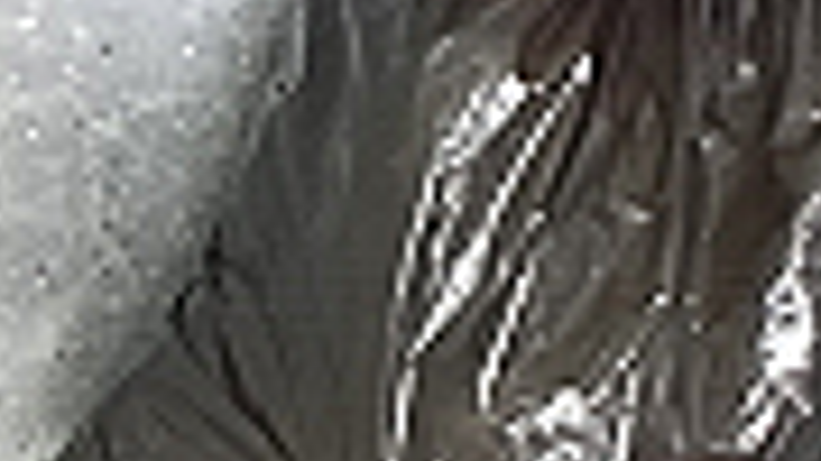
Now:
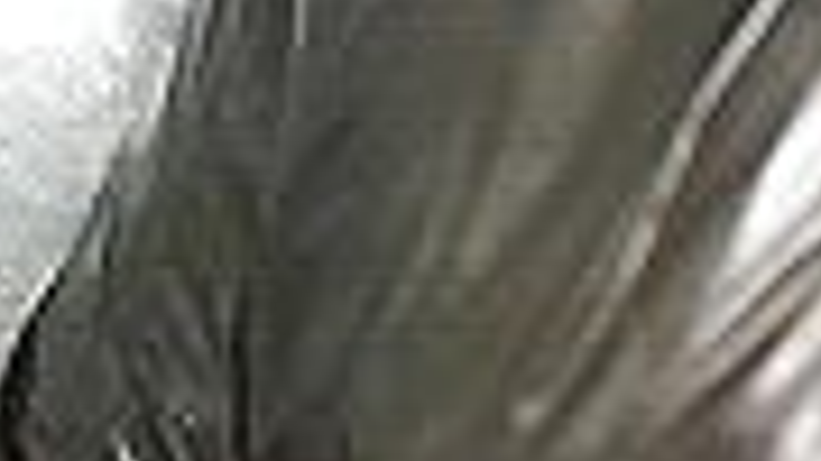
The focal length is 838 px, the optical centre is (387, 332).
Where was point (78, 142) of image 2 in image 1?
[198, 161]
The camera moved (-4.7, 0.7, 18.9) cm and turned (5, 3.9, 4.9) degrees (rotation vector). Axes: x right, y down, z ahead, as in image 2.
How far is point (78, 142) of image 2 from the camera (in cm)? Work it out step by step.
In image 1: (198, 161)
Lens distortion: small
With the camera's turn undone = (198, 161) rotated by (-5, -3.9, -4.9) degrees = (129, 253)
Parallax in y = 253 - 142 = 111 px
Pixels from centre = 253 - 332 = -79 px
Depth = (focal length × move down - pixels from centre × move ahead) / parallax = (838 × 0.7 - (-79) × 18.9) / 111 = (586.6 - (-1493.1)) / 111 = 2079.7 / 111 = 18.7 cm
